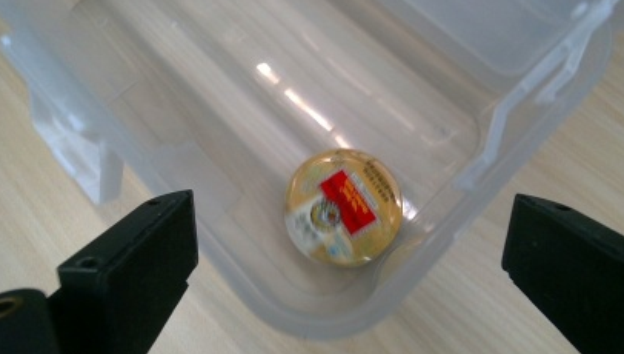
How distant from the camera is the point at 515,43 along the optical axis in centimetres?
26.0

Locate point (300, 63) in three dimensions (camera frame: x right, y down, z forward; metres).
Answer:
(-0.009, -0.087, 0.256)

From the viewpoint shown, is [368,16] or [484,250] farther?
[368,16]

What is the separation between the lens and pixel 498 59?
257mm

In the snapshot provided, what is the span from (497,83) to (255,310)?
237 millimetres

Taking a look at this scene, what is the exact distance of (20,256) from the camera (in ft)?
0.71

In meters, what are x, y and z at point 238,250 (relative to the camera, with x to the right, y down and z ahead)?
(-0.047, 0.047, 0.218)

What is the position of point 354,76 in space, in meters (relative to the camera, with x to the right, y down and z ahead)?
(0.032, -0.076, 0.253)

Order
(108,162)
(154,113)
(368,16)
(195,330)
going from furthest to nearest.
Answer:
1. (368,16)
2. (154,113)
3. (195,330)
4. (108,162)

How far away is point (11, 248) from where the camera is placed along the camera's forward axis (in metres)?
0.22

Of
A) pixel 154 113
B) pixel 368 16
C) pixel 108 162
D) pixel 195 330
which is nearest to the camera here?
pixel 108 162

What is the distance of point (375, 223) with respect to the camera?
0.623 feet

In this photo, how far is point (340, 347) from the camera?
0.20m

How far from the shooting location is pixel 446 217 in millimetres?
223

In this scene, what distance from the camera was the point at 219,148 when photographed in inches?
9.36

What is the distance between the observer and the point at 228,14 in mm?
270

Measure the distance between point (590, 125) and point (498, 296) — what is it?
0.15 meters

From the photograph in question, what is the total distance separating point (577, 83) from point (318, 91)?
20.0cm

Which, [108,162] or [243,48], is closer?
[108,162]

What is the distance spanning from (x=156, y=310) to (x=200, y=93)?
207mm

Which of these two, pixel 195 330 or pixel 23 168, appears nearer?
pixel 195 330

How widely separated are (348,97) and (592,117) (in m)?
0.18
